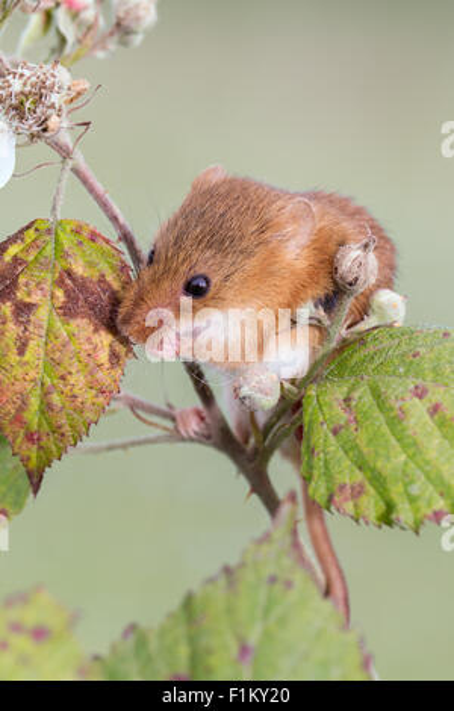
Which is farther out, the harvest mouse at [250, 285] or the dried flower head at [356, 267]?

the harvest mouse

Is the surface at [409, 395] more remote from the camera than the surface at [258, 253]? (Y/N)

N

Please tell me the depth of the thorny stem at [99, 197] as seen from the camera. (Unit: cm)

approximately 17.9 cm

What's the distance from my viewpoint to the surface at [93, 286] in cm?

approximately 17.9 cm

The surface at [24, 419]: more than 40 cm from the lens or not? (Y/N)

N

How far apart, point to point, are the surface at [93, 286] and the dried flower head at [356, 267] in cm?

approximately 3.4 cm

